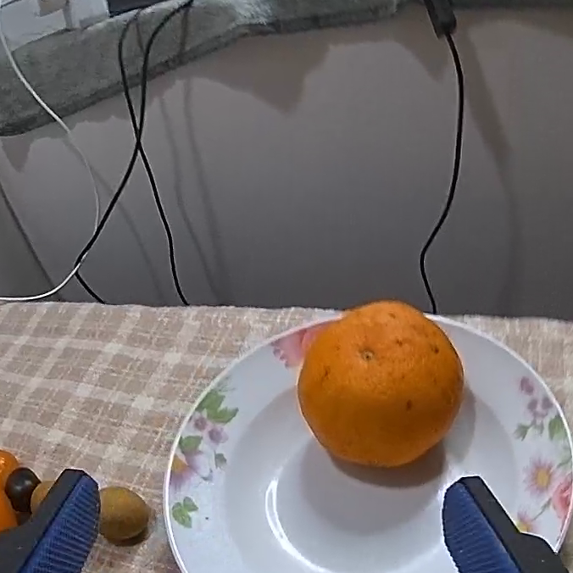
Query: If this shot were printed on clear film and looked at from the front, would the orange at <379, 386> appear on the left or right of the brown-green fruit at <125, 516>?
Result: Right.
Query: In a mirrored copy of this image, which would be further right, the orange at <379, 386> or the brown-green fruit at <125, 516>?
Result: The brown-green fruit.
